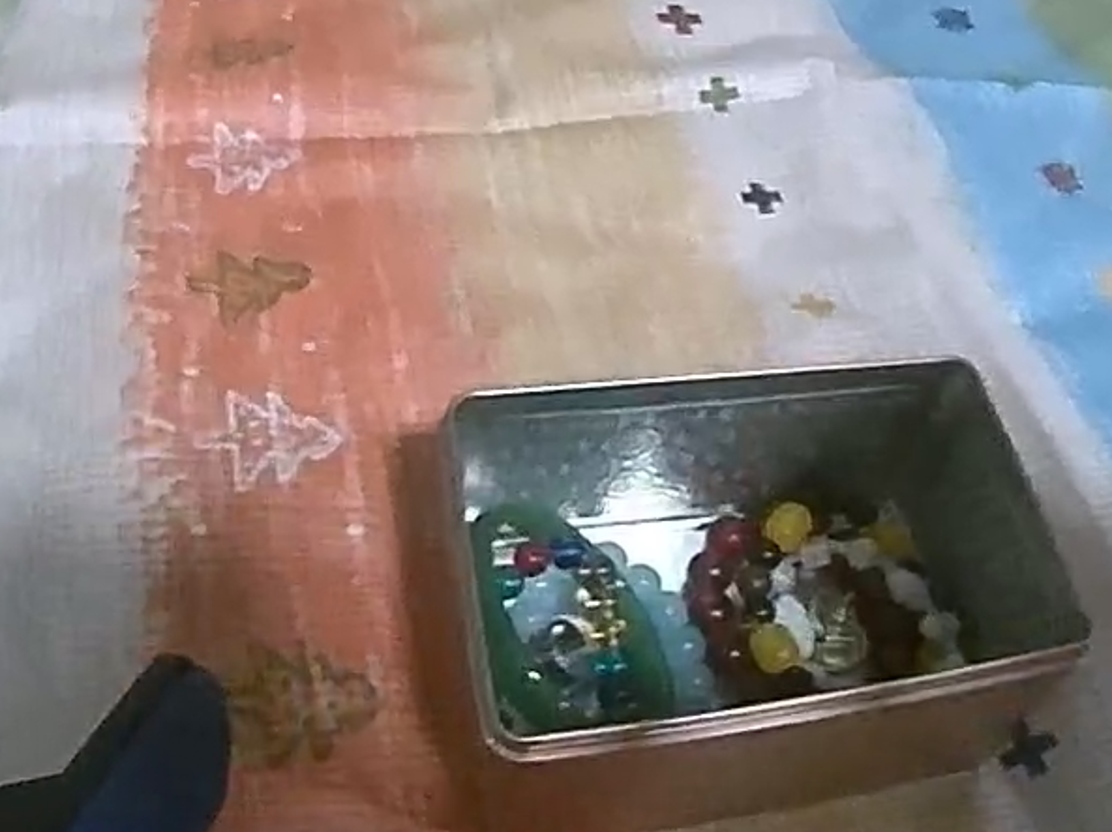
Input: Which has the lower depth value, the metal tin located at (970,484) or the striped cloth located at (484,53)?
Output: That's the metal tin.
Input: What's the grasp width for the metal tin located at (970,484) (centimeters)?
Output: Looks like 10.7 centimeters.
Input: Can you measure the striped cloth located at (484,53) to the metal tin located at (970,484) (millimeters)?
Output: Around 273 millimeters, point to point.
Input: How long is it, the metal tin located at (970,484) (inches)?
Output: Somewhere around 6.5 inches.
